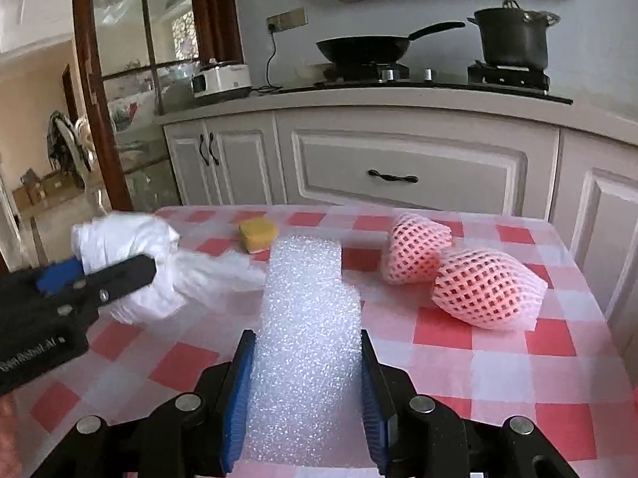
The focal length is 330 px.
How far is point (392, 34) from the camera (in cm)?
104.4
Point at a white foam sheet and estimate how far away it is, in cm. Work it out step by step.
Position in the image: (305, 381)
Opposite edges: (256, 346), (360, 357)
Span in the image = sqrt((360 - 256)^2 + (357 - 346)^2) = 105 px
Real span ≈ 3.4 cm
Depth = focal length * real span / span in the image = 330 * 3.4 / 105 = 10.7 cm
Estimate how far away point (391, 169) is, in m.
0.742
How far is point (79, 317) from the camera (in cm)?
11.4
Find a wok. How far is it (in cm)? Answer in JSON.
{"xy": [344, 50], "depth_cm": 84.7}
